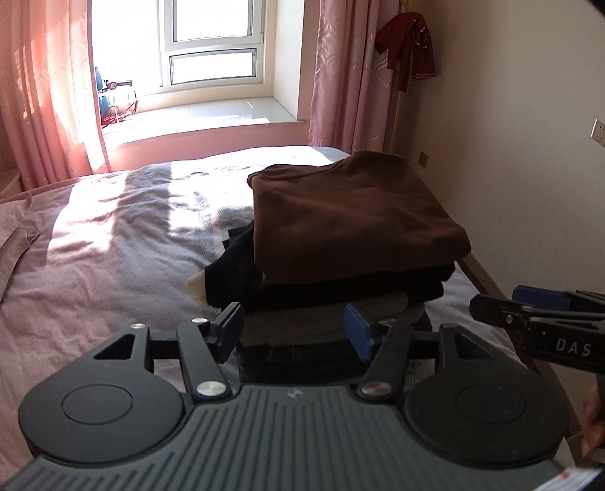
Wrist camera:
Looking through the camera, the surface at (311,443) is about 4.5 centimeters away.
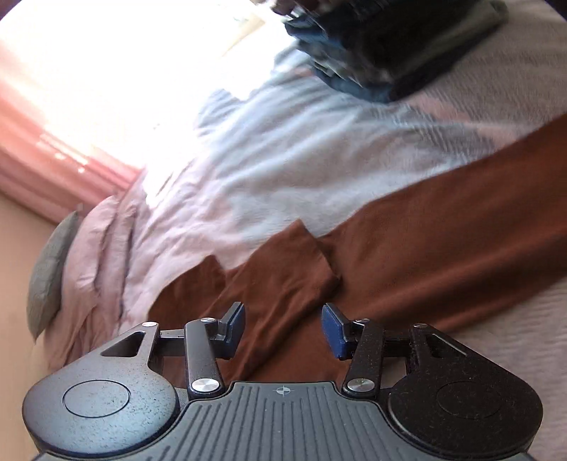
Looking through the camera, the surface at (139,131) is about 134.8 centimeters away.
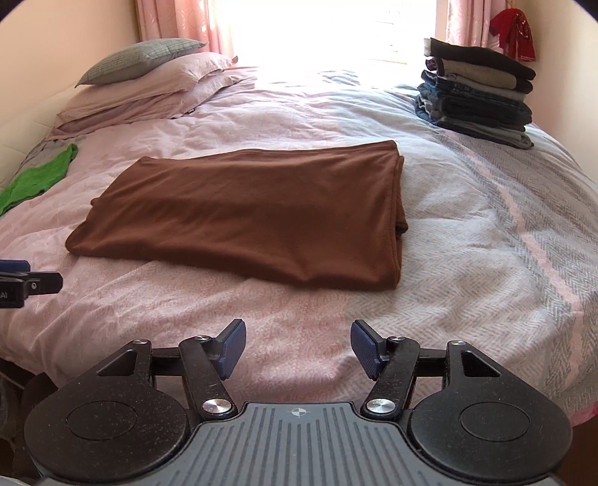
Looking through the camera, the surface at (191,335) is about 20.9 centimeters away.
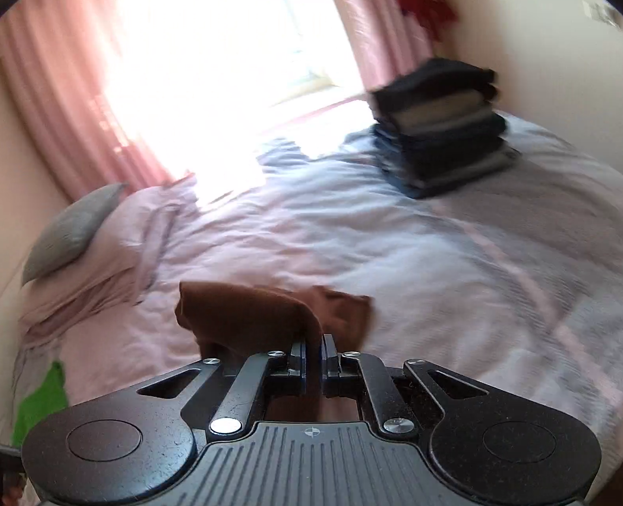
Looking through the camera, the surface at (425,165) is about 54.6 centimeters away.
